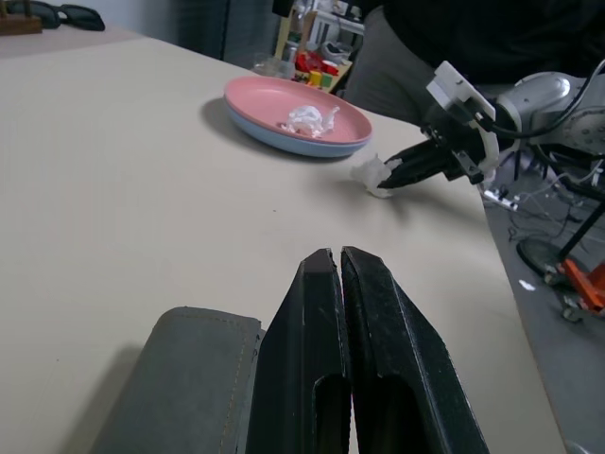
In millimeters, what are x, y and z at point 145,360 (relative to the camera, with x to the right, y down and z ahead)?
(-67, 55, 155)

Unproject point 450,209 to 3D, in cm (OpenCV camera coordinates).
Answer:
(16.3, -2.2, 41.3)

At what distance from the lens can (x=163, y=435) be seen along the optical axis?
0.439 ft

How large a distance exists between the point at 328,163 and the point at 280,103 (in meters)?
0.155

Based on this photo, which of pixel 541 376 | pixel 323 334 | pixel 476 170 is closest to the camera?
pixel 323 334

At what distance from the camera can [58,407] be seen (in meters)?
0.169

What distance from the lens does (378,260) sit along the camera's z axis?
0.283 ft

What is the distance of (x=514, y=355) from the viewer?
0.264 metres

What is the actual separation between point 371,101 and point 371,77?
5.3 cm

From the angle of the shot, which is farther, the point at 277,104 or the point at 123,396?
the point at 277,104

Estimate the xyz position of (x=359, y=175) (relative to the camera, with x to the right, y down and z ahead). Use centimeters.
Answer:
(6.2, -5.9, 41.1)

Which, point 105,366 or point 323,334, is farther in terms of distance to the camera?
point 105,366

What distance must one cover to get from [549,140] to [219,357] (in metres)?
0.376

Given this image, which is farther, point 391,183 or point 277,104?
point 277,104

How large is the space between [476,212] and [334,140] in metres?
0.192

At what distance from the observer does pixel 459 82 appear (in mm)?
303

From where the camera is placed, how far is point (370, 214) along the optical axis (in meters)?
0.370

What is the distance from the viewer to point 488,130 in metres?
0.325

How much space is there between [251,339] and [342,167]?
30.1cm

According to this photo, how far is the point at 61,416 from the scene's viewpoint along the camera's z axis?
0.167m

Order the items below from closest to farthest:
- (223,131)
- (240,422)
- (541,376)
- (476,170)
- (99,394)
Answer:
(240,422) < (99,394) < (541,376) < (476,170) < (223,131)

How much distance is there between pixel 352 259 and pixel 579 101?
1.254 ft

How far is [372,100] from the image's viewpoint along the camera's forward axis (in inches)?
33.56
